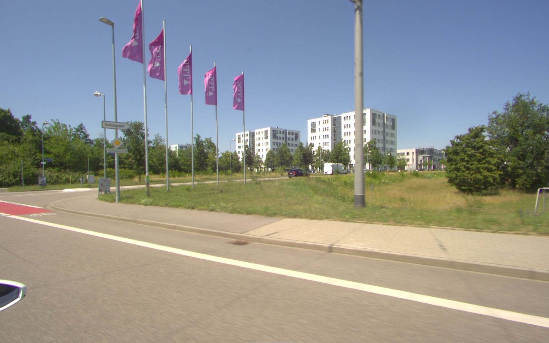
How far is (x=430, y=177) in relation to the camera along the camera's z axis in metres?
78.9

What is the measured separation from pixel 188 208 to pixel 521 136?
46117 mm

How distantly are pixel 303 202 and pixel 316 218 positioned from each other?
5.25m

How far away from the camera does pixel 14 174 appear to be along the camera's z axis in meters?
32.9

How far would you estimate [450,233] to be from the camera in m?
6.52

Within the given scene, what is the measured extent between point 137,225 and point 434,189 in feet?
157

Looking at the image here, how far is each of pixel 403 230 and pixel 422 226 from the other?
2.14ft

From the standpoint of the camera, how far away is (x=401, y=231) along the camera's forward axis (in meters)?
6.90

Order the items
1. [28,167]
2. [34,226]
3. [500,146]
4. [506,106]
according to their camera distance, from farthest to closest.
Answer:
[500,146] → [506,106] → [28,167] → [34,226]

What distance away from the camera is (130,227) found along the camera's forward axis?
852 cm

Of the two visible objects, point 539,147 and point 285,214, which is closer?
point 285,214

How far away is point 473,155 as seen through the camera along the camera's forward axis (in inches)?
1385

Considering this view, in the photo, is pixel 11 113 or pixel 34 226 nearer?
pixel 34 226

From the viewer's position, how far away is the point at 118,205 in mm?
12739

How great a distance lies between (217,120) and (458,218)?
79.4 ft

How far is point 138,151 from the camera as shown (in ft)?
123

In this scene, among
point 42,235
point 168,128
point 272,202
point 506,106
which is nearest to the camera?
point 42,235

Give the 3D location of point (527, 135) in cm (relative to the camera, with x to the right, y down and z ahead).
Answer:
(3366, -533, 3741)

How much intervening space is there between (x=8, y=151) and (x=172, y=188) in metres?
26.5

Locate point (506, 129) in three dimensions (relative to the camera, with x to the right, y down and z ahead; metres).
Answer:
(32.19, -6.26, 39.00)

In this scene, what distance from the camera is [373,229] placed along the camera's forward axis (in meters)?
7.18

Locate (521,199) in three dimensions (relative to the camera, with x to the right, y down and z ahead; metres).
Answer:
(27.67, 2.46, 31.51)

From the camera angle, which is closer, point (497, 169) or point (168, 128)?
point (168, 128)
